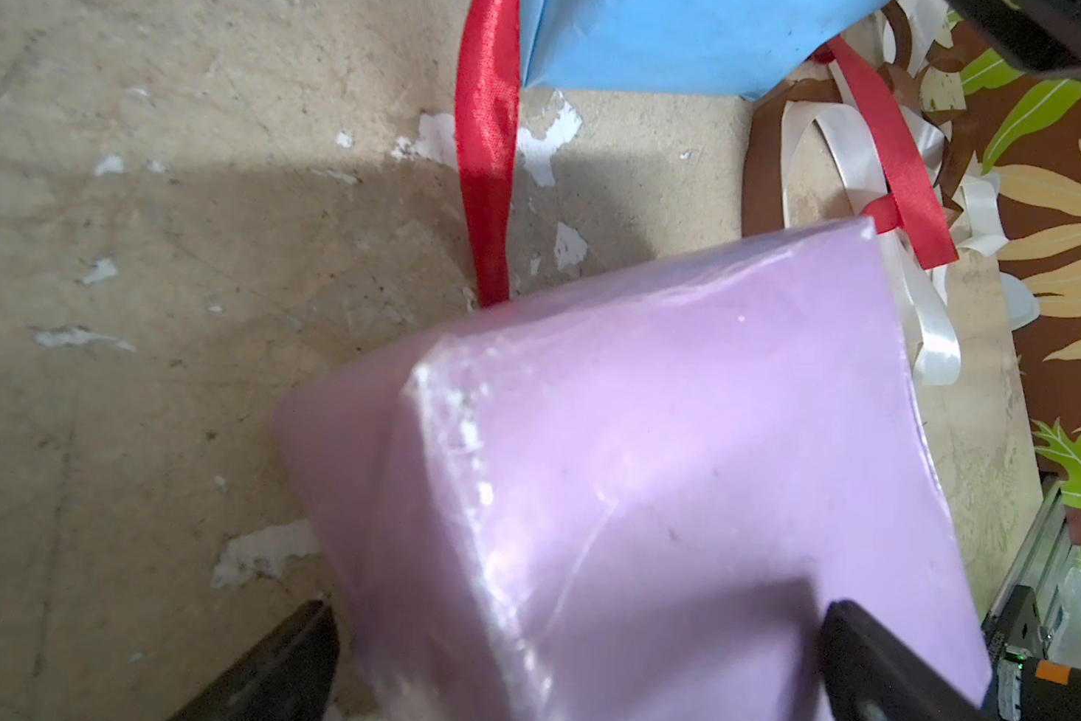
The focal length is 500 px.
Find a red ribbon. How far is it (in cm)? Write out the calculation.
Location: (487, 77)
Edge pixels: (455, 107), (519, 111)
Span in the image = √((519 - 455)² + (111 - 107)²) = 64 px
Actual span ≈ 1.9 cm
Depth = focal length · actual span / span in the image = 500 · 1.9 / 64 = 14.8 cm
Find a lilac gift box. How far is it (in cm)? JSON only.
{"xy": [605, 480], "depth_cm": 7.4}
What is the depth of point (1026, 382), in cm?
55.0
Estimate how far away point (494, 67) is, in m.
0.14
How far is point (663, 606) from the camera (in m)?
0.08
